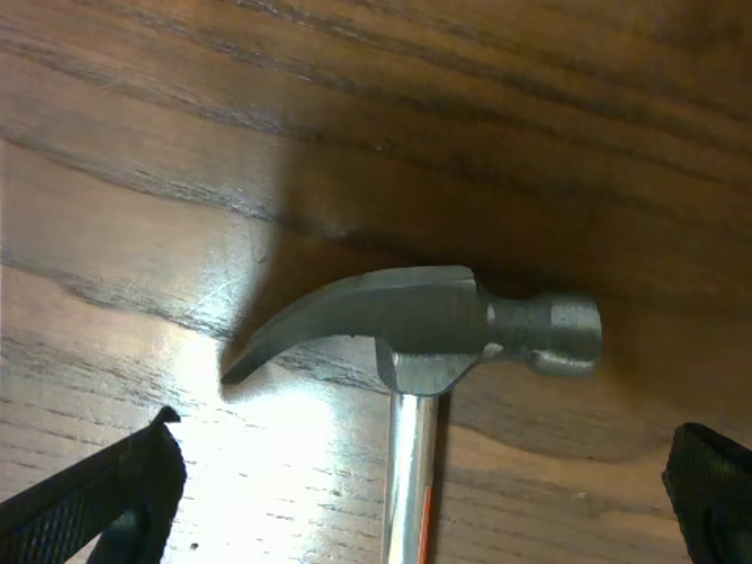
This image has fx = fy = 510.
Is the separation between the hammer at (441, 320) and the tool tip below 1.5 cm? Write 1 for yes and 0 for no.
0
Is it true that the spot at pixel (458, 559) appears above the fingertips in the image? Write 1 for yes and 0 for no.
0
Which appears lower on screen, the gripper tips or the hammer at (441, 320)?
the gripper tips
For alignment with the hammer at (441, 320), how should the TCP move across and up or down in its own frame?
0.4 cm right; 2.8 cm up
